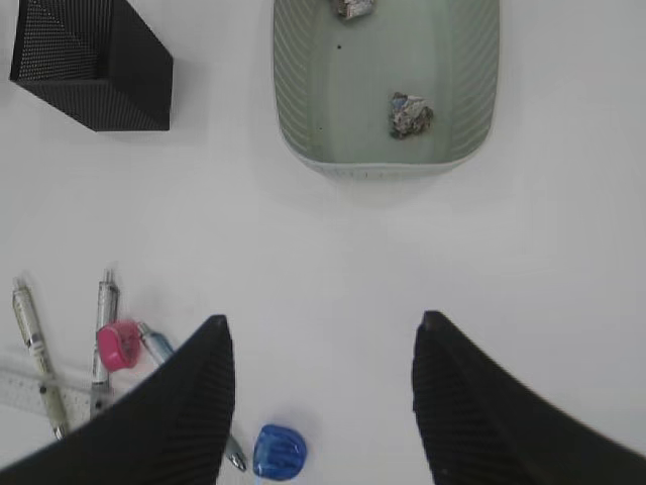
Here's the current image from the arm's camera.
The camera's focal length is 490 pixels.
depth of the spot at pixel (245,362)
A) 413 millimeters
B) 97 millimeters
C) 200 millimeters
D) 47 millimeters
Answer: A) 413 millimeters
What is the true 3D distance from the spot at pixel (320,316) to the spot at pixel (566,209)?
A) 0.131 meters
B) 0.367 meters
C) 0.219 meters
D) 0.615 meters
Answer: C) 0.219 meters
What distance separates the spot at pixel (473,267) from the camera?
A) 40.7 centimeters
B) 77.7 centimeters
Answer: A) 40.7 centimeters
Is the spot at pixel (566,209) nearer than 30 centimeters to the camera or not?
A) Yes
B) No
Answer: B) No
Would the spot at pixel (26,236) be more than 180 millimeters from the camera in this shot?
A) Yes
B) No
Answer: A) Yes
